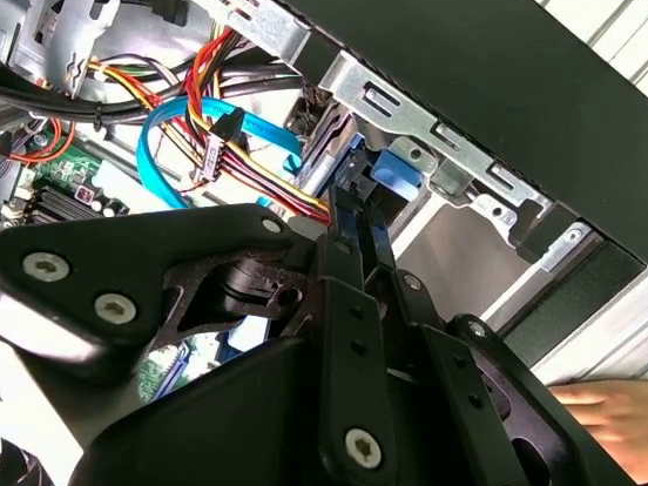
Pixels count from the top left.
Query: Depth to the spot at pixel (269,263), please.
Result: 4.3 inches
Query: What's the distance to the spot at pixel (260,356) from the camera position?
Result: 3.2 inches
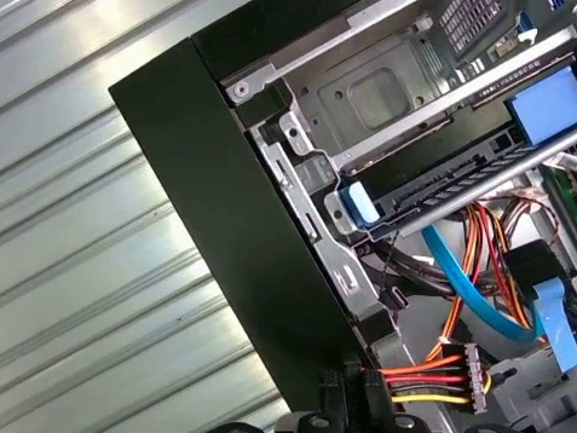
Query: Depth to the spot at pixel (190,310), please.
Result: 14.1 inches
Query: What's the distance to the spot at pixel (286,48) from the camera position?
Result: 6.7 inches
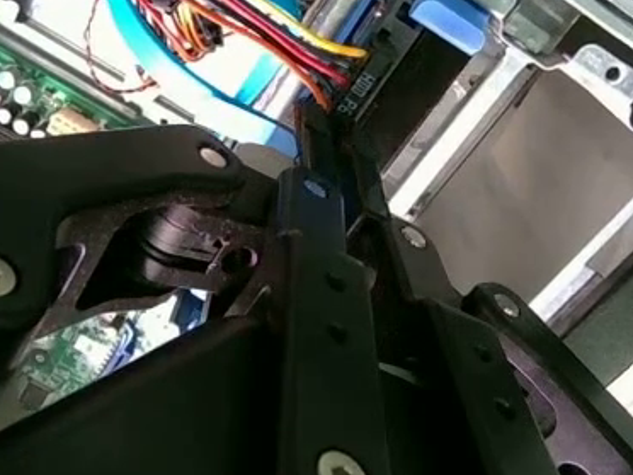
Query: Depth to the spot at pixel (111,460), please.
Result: 2.5 inches
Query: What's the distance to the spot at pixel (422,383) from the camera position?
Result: 3.8 inches
